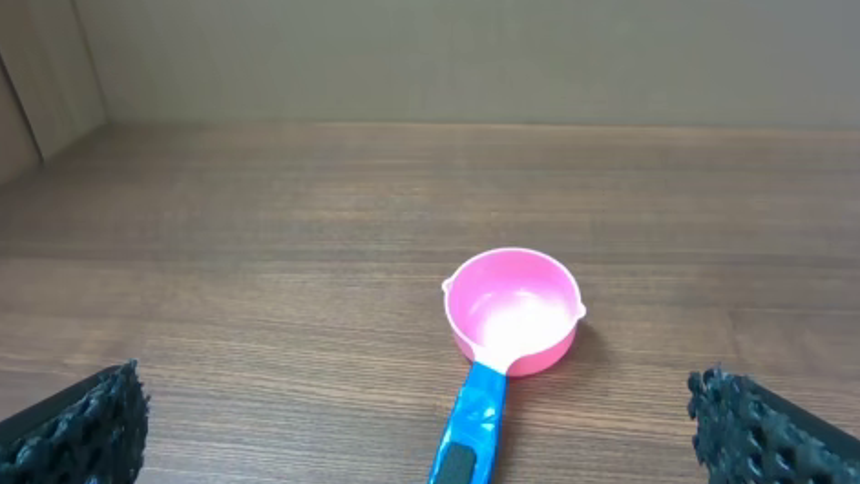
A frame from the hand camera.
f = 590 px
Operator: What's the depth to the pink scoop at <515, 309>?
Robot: approx. 350 millimeters
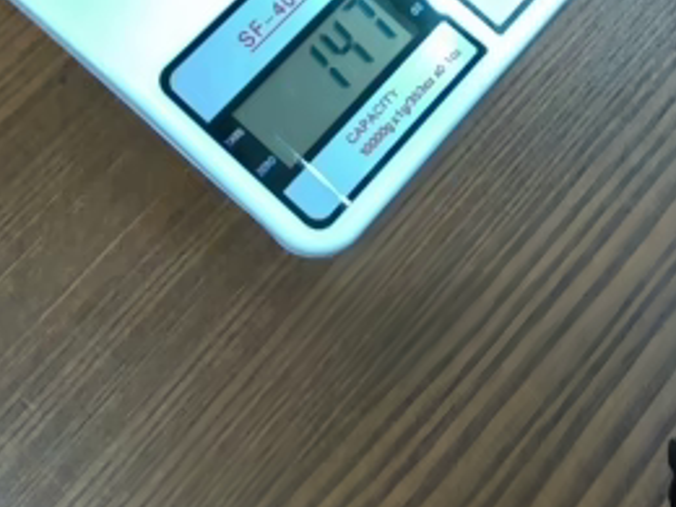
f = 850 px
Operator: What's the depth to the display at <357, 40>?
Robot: approx. 216 millimeters
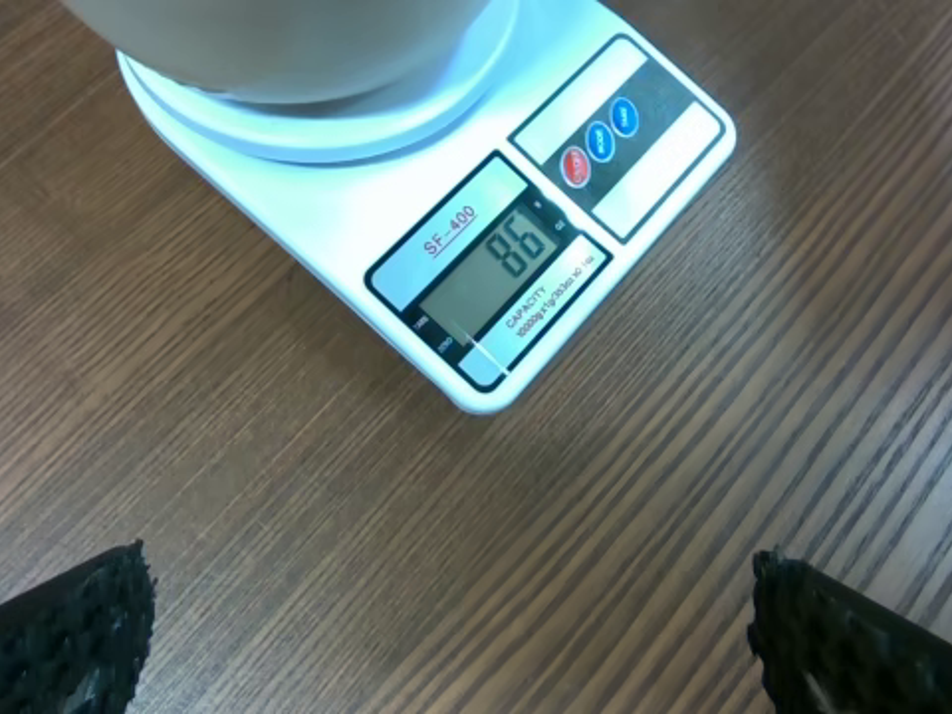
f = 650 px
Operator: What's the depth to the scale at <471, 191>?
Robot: approx. 218 millimeters
